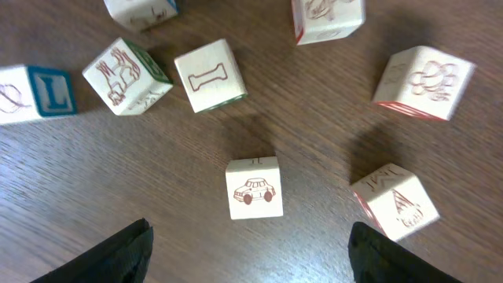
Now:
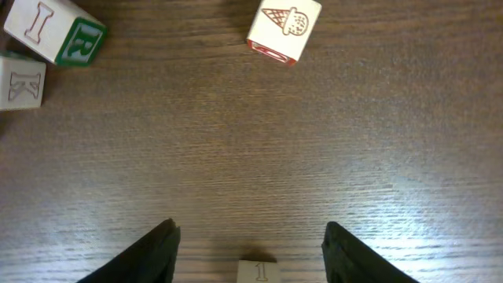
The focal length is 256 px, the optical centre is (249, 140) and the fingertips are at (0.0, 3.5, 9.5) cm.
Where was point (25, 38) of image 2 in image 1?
[186, 79]
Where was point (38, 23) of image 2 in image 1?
[208, 77]
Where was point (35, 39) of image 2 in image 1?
[194, 87]
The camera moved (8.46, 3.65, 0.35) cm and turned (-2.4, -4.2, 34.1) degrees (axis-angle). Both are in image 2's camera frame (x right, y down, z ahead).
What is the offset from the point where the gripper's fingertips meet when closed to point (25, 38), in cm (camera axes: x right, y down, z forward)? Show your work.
In image 1: (186, 79)
Lens distortion: small
Without the rotation = (186, 79) rotated by (2.4, 4.2, -34.1) degrees = (178, 110)
Parallax in x = 178 - 25 = 153 px
Pixels from centre = 178 - 249 = -71 px
Depth = (focal length * move right - pixels from centre * move ahead) / parallax = (256 * 8.46 - (-71) * 0.35) / 153 = (2165.76 - (-24.85)) / 153 = 2190.61 / 153 = 14.3 cm
Right of the camera ≈ -12.7 cm
Down from the camera ≈ -5.8 cm
Offset = (right, down, depth) - fingertips = (-12.7, -5.8, 14.3) - (0.0, 3.5, 9.5) = (-12.7, -9.3, 4.8) cm
Between the fingers? no
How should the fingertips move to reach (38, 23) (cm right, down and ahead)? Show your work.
In image 1: (208, 77)
Lens distortion: small
Without the rotation = (208, 77) rotated by (2.4, 4.2, -34.1) degrees = (195, 95)
Parallax in x = 195 - 38 = 157 px
Pixels from centre = 195 - 249 = -54 px
Depth = (focal length * move right - pixels from centre * move ahead) / parallax = (256 * 8.46 - (-54) * 0.35) / 157 = (2165.76 - (-18.9)) / 157 = 2184.66 / 157 = 13.9 cm
Right of the camera ≈ -11.6 cm
Down from the camera ≈ -6.5 cm
Offset = (right, down, depth) - fingertips = (-11.6, -6.5, 13.9) - (0.0, 3.5, 9.5) = (-11.6, -10.0, 4.4) cm
Between the fingers? no
